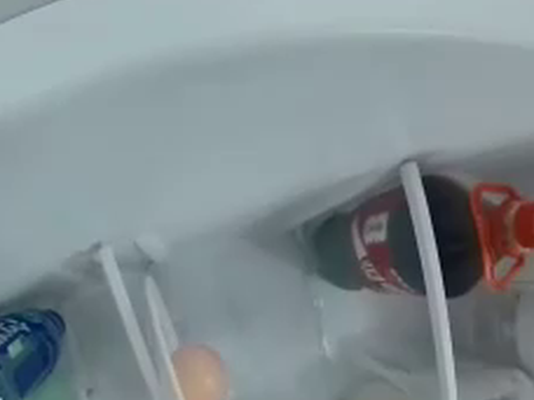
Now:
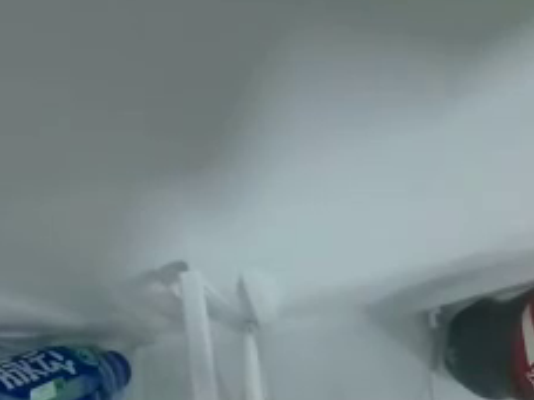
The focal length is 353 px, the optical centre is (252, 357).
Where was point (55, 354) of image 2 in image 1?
[10, 320]
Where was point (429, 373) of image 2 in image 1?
[305, 277]
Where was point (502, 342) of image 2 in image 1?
[346, 246]
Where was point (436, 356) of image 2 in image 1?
[308, 263]
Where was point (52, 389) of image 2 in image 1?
[20, 344]
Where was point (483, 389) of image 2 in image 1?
[343, 283]
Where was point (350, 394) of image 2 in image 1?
[243, 304]
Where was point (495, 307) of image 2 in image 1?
[340, 219]
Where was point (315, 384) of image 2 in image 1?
[214, 302]
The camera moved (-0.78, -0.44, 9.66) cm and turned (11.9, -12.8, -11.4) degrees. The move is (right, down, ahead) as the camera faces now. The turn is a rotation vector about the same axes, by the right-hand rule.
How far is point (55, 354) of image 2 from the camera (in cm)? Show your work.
In image 1: (10, 320)
Lens distortion: too large to triangulate
Estimated depth ≈ 21.8 cm
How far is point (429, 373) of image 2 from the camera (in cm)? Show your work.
In image 1: (305, 277)
Lens distortion: too large to triangulate
Estimated depth ≈ 38.1 cm
